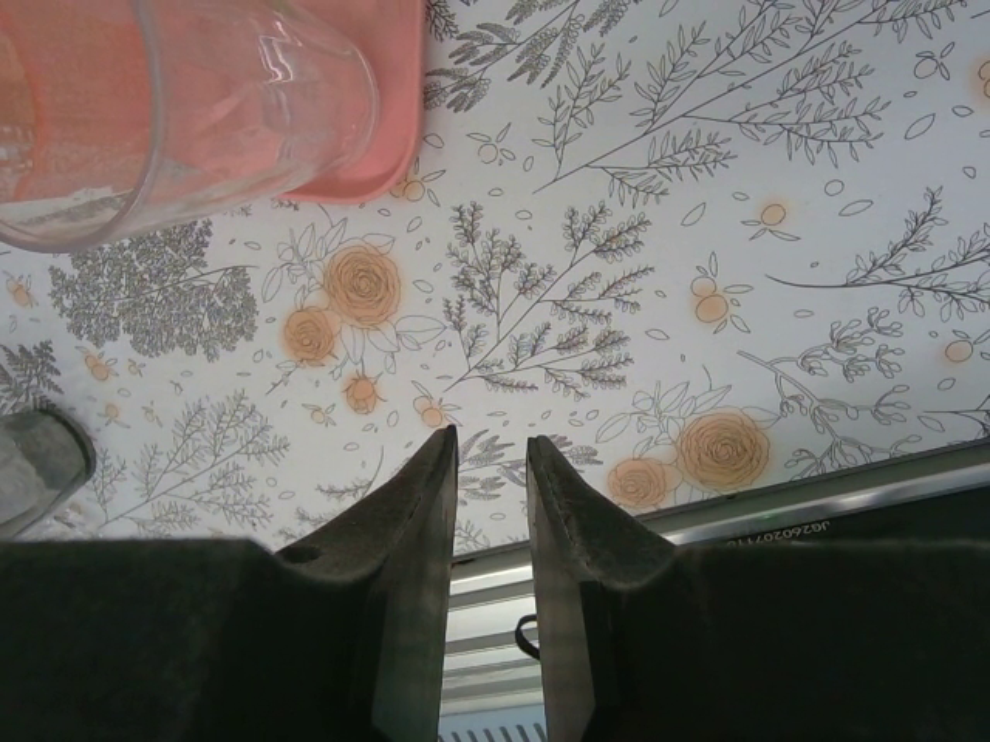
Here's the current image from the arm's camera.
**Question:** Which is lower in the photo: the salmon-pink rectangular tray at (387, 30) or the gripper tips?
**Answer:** The gripper tips.

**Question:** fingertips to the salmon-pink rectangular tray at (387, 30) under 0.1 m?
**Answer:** No.

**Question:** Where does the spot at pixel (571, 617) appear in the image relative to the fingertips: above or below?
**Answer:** Below.

